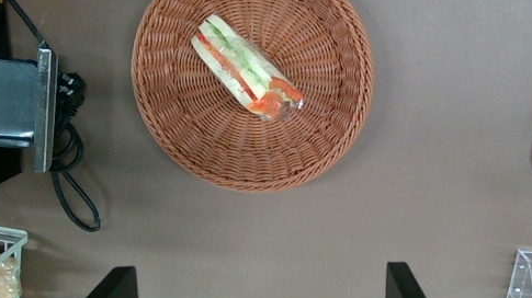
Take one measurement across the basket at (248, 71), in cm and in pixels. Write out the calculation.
Physical size ≈ 28.9 cm
Endpoints: (132, 71), (372, 71)
Size in pixels = 372 - 132 = 240 px
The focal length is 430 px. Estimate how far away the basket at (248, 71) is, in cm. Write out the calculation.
Distance = focal length * physical size / size in pixels = 430 * 28.9 / 240 = 51.8 cm
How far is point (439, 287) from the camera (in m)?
0.66
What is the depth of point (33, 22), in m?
0.55
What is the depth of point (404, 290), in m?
0.13
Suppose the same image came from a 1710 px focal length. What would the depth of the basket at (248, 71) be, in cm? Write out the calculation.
Distance = focal length * physical size / size in pixels = 1710 * 28.9 / 240 = 205.9 cm
